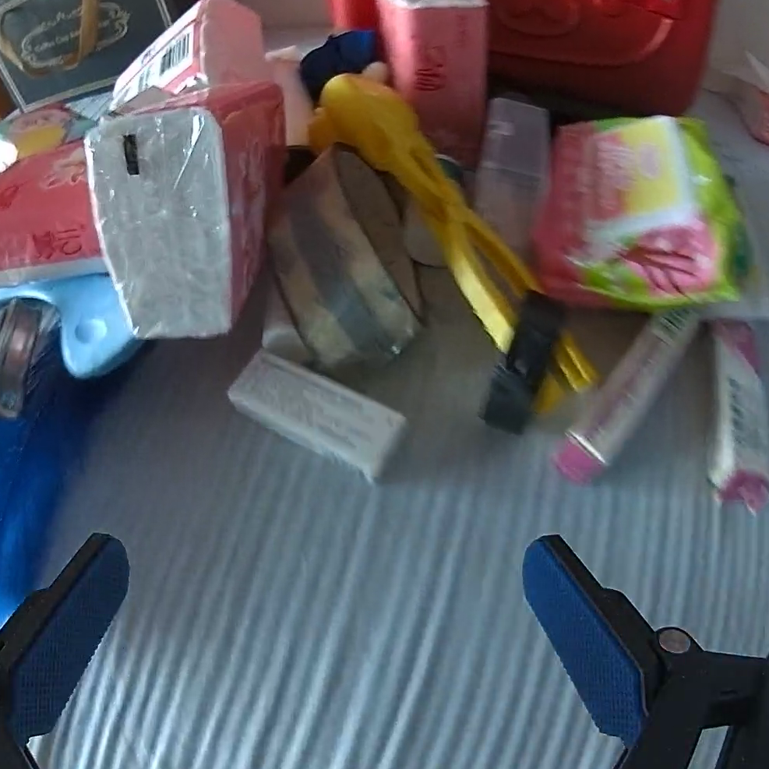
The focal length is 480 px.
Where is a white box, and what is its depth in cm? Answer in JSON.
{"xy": [316, 414], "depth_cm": 18.6}
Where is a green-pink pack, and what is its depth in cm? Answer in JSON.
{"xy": [640, 216], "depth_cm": 16.6}
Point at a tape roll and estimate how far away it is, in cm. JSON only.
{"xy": [343, 271], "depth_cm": 17.6}
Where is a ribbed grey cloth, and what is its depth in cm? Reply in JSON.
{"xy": [336, 684], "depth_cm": 15.1}
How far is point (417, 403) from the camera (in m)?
0.197
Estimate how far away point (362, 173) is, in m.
0.193
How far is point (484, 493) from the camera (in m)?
0.176
